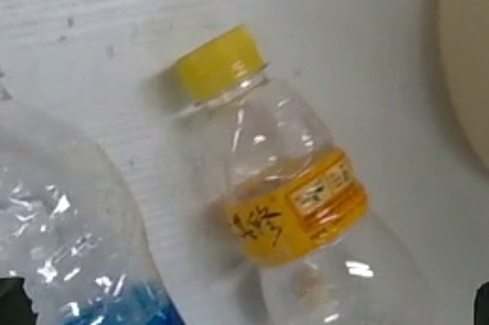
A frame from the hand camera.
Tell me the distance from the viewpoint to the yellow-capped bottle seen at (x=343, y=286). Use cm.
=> About 29.5 cm.
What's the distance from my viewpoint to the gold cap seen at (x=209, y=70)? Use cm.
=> About 27.5 cm.
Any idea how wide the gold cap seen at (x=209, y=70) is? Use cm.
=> About 1.8 cm.
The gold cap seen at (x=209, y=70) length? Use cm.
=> About 3.1 cm.
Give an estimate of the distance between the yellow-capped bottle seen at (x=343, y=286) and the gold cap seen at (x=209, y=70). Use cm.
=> About 9.9 cm.
